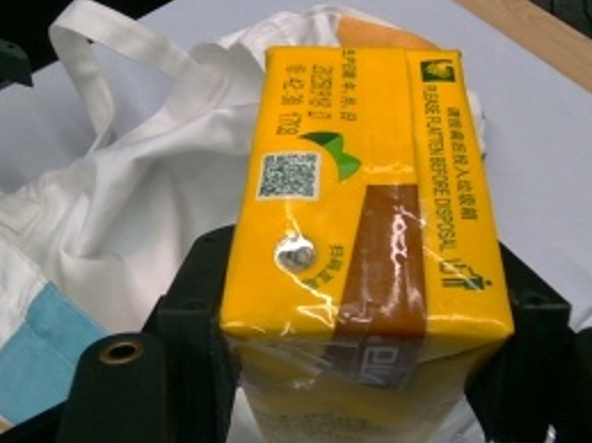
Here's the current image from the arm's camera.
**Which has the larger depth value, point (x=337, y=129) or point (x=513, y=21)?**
Point (x=513, y=21)

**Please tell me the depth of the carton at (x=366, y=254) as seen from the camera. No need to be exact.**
7cm

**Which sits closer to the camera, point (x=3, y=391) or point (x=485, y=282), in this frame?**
Point (x=485, y=282)

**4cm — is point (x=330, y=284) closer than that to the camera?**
Nope

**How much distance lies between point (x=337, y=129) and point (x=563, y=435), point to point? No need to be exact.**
6cm

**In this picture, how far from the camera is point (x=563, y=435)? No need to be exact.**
7cm

